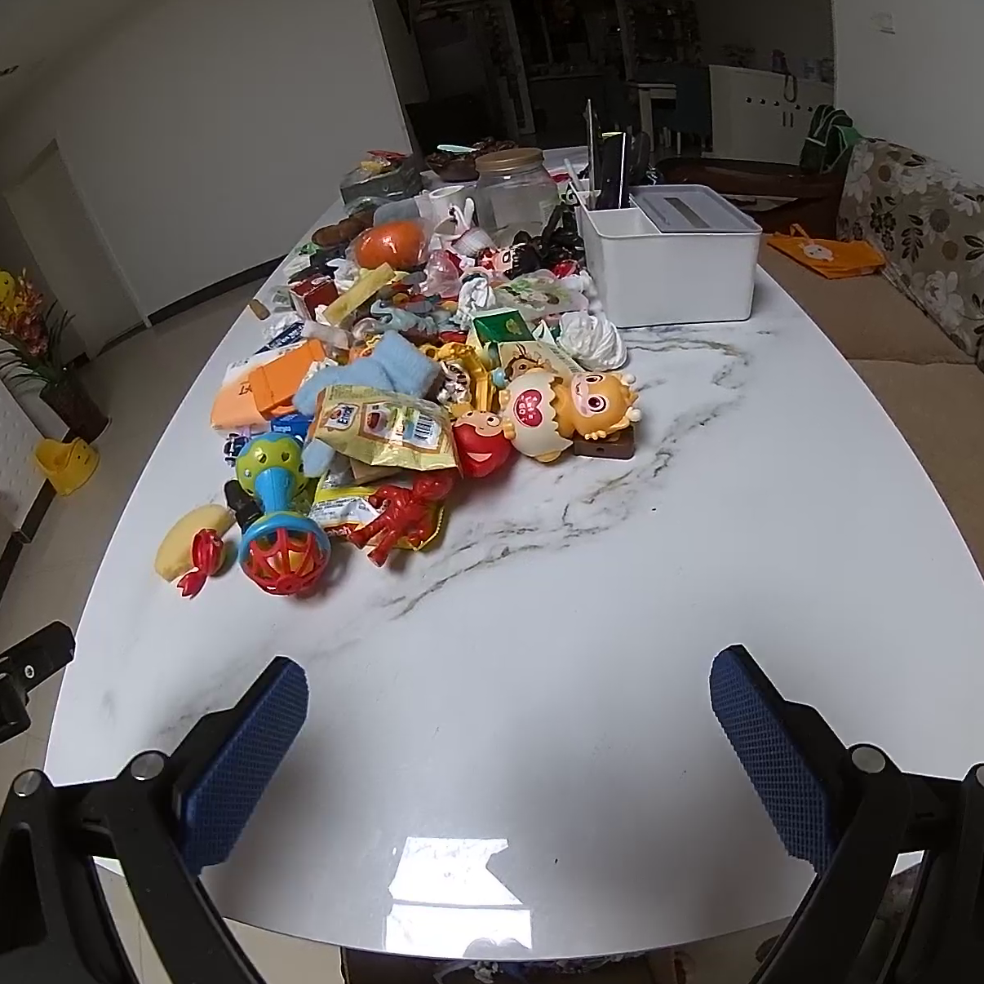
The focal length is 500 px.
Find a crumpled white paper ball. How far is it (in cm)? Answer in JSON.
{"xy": [593, 339], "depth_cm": 40.9}
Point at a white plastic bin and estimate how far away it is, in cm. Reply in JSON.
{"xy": [675, 268], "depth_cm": 41.8}
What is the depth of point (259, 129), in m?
2.111
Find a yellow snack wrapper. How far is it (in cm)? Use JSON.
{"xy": [386, 431], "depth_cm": 30.9}
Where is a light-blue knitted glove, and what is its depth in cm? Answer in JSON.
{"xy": [374, 378], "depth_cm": 37.1}
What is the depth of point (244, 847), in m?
0.230
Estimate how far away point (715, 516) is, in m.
0.325
